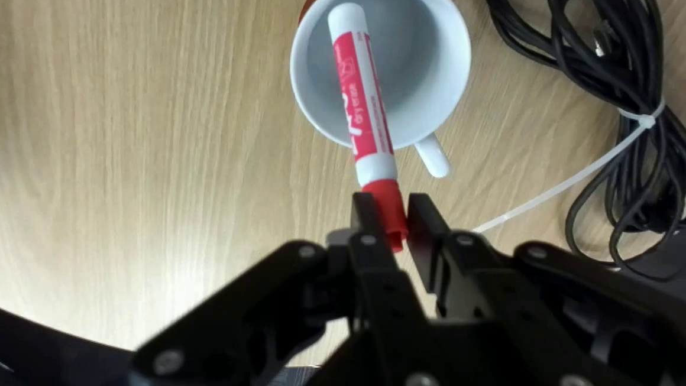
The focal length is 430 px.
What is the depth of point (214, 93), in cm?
32.9
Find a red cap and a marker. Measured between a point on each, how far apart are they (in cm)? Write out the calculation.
Red cap: pixel (383, 195), depth ≈ 16.9 cm
Marker: pixel (365, 102), depth ≈ 18.7 cm
Difference across the image ≈ 3.9 cm
Depth difference = 18.7 − 16.9 = 1.8 cm
Distance = √(difference across the image² + depth difference²) = √(3.9² + 1.8²) = 4.3 cm
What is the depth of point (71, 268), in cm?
41.6
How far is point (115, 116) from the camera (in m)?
0.34
